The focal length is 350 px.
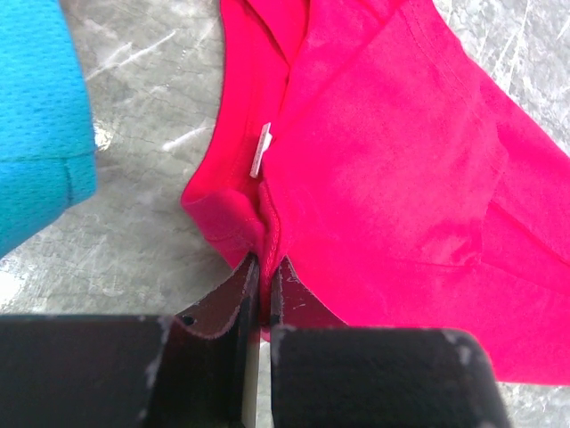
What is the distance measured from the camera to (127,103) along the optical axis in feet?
0.540

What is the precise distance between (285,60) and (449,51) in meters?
0.137

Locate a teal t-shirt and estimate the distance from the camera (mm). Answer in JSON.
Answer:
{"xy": [36, 125], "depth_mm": 59}

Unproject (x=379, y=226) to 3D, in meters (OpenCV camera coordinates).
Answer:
(0.069, 0.007, 0.250)

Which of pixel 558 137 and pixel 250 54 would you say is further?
pixel 558 137

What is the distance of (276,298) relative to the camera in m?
0.094

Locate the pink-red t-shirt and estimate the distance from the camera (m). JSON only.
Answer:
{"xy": [401, 178], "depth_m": 0.254}

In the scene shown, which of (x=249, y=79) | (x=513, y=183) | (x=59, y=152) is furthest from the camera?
(x=513, y=183)

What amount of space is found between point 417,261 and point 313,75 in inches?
6.36

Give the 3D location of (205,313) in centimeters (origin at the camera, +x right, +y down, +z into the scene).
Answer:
(-1.8, 2.2, 8.0)

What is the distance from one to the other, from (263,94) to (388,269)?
0.157 meters

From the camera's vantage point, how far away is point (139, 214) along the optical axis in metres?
0.173

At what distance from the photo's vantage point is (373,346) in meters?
0.032

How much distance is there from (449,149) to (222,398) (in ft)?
0.872

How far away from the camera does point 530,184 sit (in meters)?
0.339

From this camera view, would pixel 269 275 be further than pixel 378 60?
No

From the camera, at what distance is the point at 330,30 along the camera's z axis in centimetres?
20.6

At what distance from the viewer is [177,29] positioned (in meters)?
0.171

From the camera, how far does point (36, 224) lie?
6.7cm
